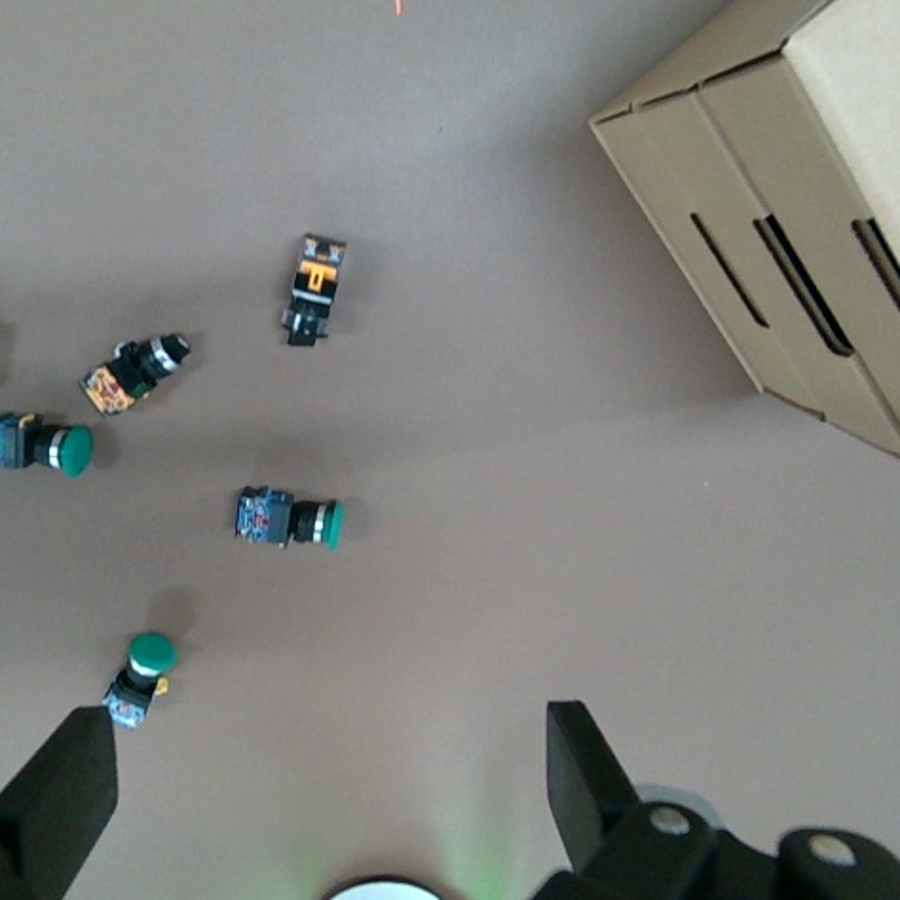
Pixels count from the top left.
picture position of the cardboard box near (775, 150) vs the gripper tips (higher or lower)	higher
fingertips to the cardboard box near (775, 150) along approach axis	163 mm
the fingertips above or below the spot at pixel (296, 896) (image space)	above
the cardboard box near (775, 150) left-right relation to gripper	right
